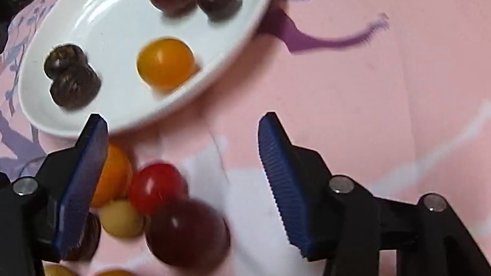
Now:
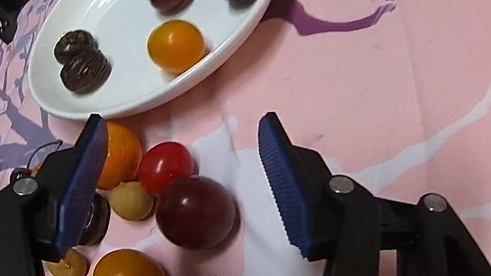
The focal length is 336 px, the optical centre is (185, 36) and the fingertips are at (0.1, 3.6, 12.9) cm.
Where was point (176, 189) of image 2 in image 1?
[166, 209]
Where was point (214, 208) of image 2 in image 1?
[204, 228]
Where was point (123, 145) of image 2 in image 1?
[112, 163]
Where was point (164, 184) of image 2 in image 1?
[154, 204]
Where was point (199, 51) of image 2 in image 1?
[189, 69]
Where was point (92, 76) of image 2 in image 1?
[81, 92]
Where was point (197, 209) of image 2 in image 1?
[187, 229]
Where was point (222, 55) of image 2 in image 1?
[213, 73]
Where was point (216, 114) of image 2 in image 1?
[206, 133]
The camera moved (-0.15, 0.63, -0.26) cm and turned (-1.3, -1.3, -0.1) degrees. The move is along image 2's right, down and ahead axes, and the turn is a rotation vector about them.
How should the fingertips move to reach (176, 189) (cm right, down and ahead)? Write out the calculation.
Match in image 1: (166, 209)
Lens distortion: too large to triangulate
Depth ≈ 14.3 cm
Right of the camera ≈ -0.4 cm
Down from the camera ≈ 7.1 cm
From the fingertips = (right, down, depth) − fingertips = (-0.4, 7.1, 14.3) − (0.1, 3.6, 12.9) = (-0.5, 3.5, 1.4) cm
If I closed now, would that point be between the fingertips? no
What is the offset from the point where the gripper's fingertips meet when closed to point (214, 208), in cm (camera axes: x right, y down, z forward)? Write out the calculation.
Match in image 1: (204, 228)
Lens distortion: too large to triangulate
Depth ≈ 13.4 cm
Right of the camera ≈ 1.3 cm
Down from the camera ≈ 7.6 cm
From the fingertips = (right, down, depth) − fingertips = (1.3, 7.6, 13.4) − (0.1, 3.6, 12.9) = (1.2, 4.0, 0.5) cm
If I closed now, would that point be between the fingertips? no
